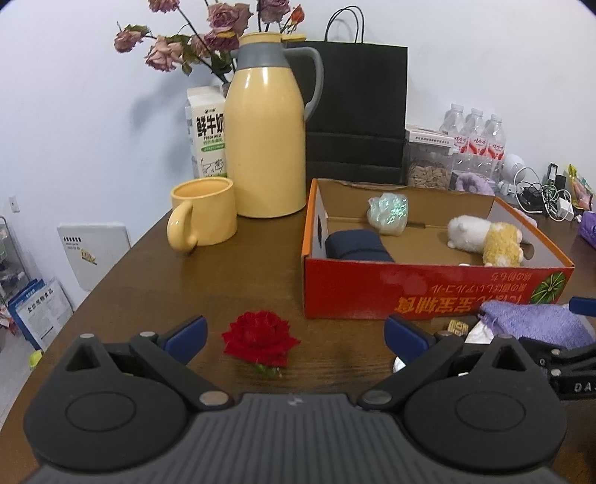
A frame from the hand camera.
If the ratio of the length of the yellow thermos jug to the length of the red rose at (259, 338) were reported as less than 1, would that be an error? -> Yes
If a hand at the photo's centre reaches for the yellow mug, does it go right or left? -> Left
Counting pixel rows from the top of the image, which of the yellow mug or the yellow thermos jug has the higher row index? -> The yellow mug
Would a line sliding down from the top of the photo reach the red rose at (259, 338) before the yellow mug? -> No
Considering only the yellow mug and the red rose at (259, 338), is the yellow mug in the foreground or the background? -> The background
If you resized a life-size image of the red rose at (259, 338) to match the actual dimensions of the yellow thermos jug, would you be shrinking it? -> No
